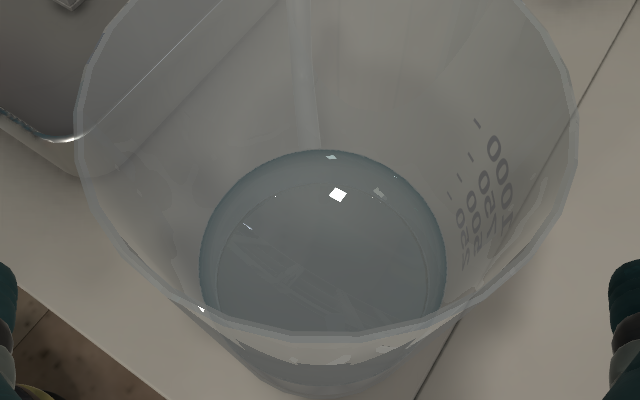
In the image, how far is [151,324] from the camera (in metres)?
0.248

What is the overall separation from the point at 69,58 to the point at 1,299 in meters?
0.228

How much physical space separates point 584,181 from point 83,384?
108.6 centimetres

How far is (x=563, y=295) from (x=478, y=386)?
0.060 m

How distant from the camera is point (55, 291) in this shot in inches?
10.03

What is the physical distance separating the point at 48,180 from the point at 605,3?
33.6 cm

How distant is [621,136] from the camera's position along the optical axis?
11.52 inches

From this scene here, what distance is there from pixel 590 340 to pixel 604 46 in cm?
17.5

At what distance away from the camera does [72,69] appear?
0.307 m

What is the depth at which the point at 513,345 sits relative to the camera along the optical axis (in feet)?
0.802

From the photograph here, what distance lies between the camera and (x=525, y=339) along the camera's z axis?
24.6 centimetres

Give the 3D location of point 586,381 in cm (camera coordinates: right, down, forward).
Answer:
(11.6, 7.9, 23.8)

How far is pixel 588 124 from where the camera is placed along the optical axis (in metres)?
0.296

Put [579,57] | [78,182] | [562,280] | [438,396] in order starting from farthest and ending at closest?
[579,57], [78,182], [562,280], [438,396]

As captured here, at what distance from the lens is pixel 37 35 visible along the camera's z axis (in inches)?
12.52

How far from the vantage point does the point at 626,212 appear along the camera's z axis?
0.273m

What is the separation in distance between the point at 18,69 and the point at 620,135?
33.3 centimetres

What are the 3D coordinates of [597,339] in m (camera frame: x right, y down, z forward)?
(0.125, 0.063, 0.246)

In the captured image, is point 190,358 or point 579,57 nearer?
point 190,358

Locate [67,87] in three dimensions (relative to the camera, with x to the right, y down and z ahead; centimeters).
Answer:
(-13.9, -6.2, 30.2)

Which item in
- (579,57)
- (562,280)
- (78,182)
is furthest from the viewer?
(579,57)

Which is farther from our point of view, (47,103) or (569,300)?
(47,103)
